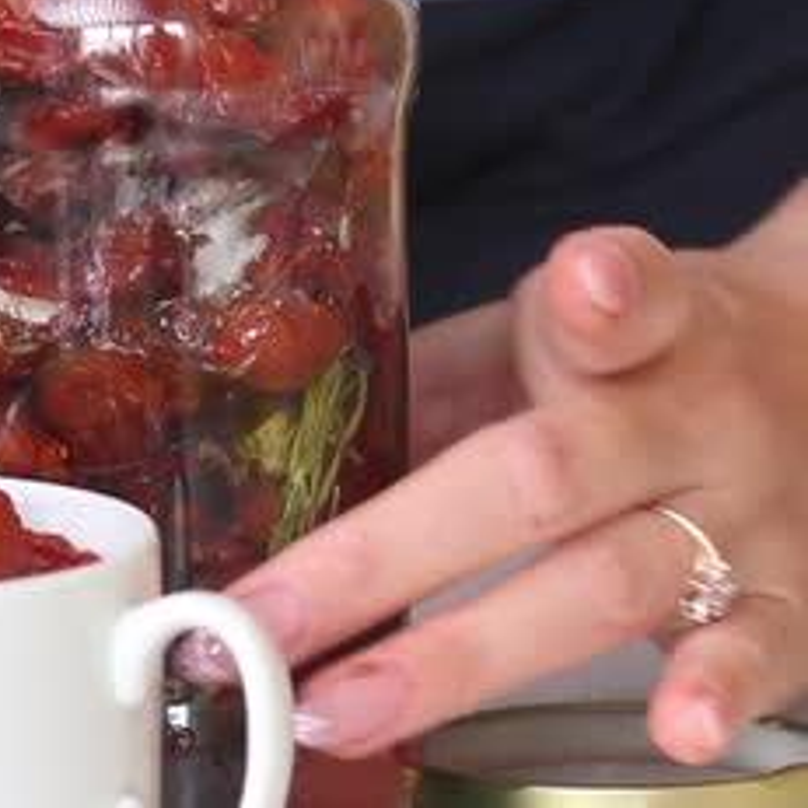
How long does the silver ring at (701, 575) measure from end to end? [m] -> Approximately 0.021m
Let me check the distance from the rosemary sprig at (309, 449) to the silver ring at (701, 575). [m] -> Approximately 0.086m
